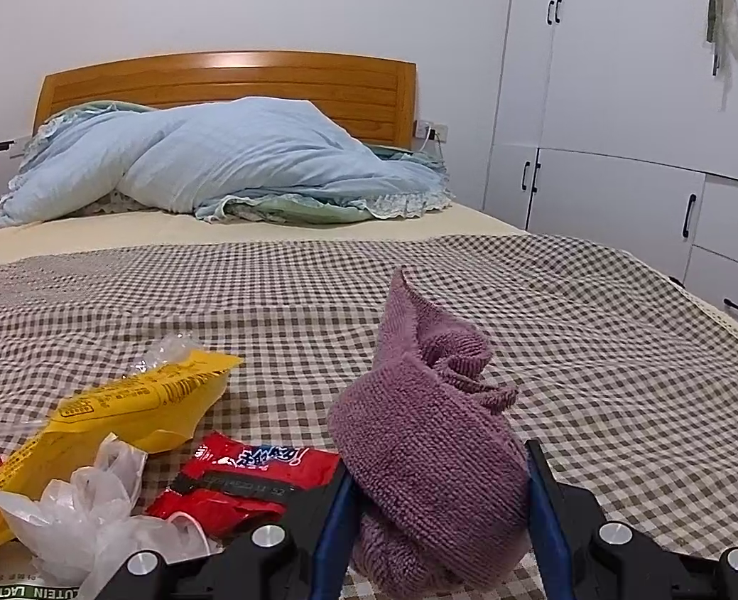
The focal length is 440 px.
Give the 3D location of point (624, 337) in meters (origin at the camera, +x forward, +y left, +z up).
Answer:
(0.415, -0.275, -0.037)

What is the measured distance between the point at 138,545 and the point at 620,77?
157.4 cm

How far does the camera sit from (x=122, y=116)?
1.28 meters

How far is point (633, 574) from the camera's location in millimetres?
52

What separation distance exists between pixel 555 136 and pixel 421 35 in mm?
829

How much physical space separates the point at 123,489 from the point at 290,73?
1.88 metres

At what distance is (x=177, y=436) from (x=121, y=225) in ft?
3.12

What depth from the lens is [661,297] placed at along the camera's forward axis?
0.50 m

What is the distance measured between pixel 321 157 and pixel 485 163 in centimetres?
129.5

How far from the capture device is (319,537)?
75 mm

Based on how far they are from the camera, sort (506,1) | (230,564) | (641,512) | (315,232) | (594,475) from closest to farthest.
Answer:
(230,564)
(641,512)
(594,475)
(315,232)
(506,1)

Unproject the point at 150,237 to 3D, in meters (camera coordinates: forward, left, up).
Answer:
(0.827, 0.459, 0.137)

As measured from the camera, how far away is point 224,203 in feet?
3.11

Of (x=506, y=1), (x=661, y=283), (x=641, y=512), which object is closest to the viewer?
(x=641, y=512)

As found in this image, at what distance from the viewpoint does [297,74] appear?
1.70 metres

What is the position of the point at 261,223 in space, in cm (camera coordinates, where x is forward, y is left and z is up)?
(96.2, 24.5, 17.3)

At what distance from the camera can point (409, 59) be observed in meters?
1.83

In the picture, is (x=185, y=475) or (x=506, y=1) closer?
(x=185, y=475)

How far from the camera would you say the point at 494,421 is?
0.10 m

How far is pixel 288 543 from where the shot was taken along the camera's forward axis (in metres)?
0.07

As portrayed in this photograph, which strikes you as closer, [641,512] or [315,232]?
[641,512]

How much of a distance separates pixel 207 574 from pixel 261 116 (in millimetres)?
1167

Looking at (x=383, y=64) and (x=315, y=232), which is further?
(x=383, y=64)
